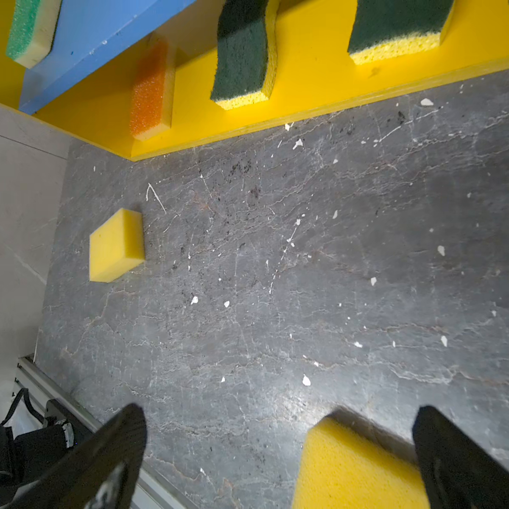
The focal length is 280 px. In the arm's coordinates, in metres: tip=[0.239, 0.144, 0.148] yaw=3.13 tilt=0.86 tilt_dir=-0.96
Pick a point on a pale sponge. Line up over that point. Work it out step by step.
Pale sponge: at (31, 27)
Going straight down, the gripper lands at: (385, 361)
Error right in the image ~ -0.252 m
Error up in the image ~ 0.278 m
Image right, in the arm's axes = (cos(yaw), sin(yaw)) = (cos(3.13), sin(3.13)) = (-1.000, 0.012)
Image up, in the arm's axes = (-sin(yaw), cos(yaw)) = (-0.012, -1.000)
Move = error right * image right + error up * image up = -0.252 * (-1.000, 0.012) + 0.278 * (-0.012, -1.000) = (0.249, -0.281) m
New position = tip + move = (0.239, 0.144) + (0.249, -0.281) = (0.488, -0.137) m
Length of the move = sqrt(0.249**2 + (-0.281)**2) = 0.375 m
Lined up to begin with (within 0.02 m)? 0.375 >= 0.02, so no
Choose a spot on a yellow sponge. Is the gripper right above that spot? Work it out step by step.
Yellow sponge: at (116, 241)
Going straight down, the gripper lands at: (385, 361)
Error right in the image ~ -0.342 m
Error up in the image ~ 0.128 m
Image right, in the arm's axes = (cos(yaw), sin(yaw)) = (cos(3.13), sin(3.13)) = (-1.000, 0.012)
Image up, in the arm's axes = (-sin(yaw), cos(yaw)) = (-0.012, -1.000)
Move = error right * image right + error up * image up = -0.342 * (-1.000, 0.012) + 0.128 * (-0.012, -1.000) = (0.340, -0.132) m
New position = tip + move = (0.239, 0.144) + (0.340, -0.132) = (0.579, 0.012) m
Length of the move = sqrt(0.340**2 + (-0.132)**2) = 0.365 m
Lined up (within 0.02 m)? 0.365 >= 0.02, so no
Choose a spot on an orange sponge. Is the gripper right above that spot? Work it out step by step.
Orange sponge: at (152, 90)
Going straight down, the gripper lands at: (385, 361)
Error right in the image ~ -0.269 m
Error up in the image ~ 0.310 m
Image right, in the arm's axes = (cos(yaw), sin(yaw)) = (cos(3.13), sin(3.13)) = (-1.000, 0.012)
Image up, in the arm's axes = (-sin(yaw), cos(yaw)) = (-0.012, -1.000)
Move = error right * image right + error up * image up = -0.269 * (-1.000, 0.012) + 0.310 * (-0.012, -1.000) = (0.265, -0.313) m
New position = tip + move = (0.239, 0.144) + (0.265, -0.313) = (0.504, -0.169) m
Length of the move = sqrt(0.265**2 + (-0.313)**2) = 0.410 m
Lined up (within 0.02 m)? 0.410 >= 0.02, so no
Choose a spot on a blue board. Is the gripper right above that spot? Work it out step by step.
Blue board: at (99, 27)
Going straight down, the gripper lands at: (385, 361)
Error right in the image ~ -0.154 m
Error up in the image ~ 0.232 m
Image right, in the arm's axes = (cos(yaw), sin(yaw)) = (cos(3.13), sin(3.13)) = (-1.000, 0.012)
Image up, in the arm's axes = (-sin(yaw), cos(yaw)) = (-0.012, -1.000)
Move = error right * image right + error up * image up = -0.154 * (-1.000, 0.012) + 0.232 * (-0.012, -1.000) = (0.151, -0.234) m
New position = tip + move = (0.239, 0.144) + (0.151, -0.234) = (0.390, -0.090) m
Length of the move = sqrt(0.151**2 + (-0.234)**2) = 0.278 m
Lined up (within 0.02 m)? 0.278 >= 0.02, so no
